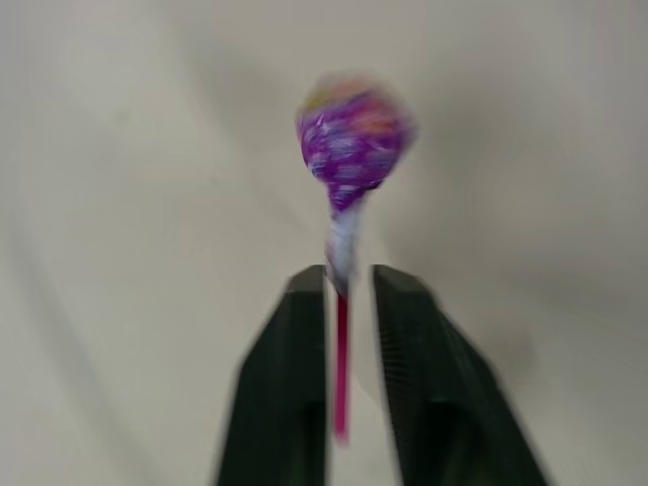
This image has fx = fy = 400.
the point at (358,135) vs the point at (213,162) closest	The point at (358,135)
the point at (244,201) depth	4.8 in
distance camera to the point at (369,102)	3.2 in
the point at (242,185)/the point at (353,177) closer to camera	The point at (353,177)
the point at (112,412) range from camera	5.3 in
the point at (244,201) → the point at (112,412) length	3.4 in
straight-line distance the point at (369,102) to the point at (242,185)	2.1 in
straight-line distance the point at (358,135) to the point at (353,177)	0.4 in
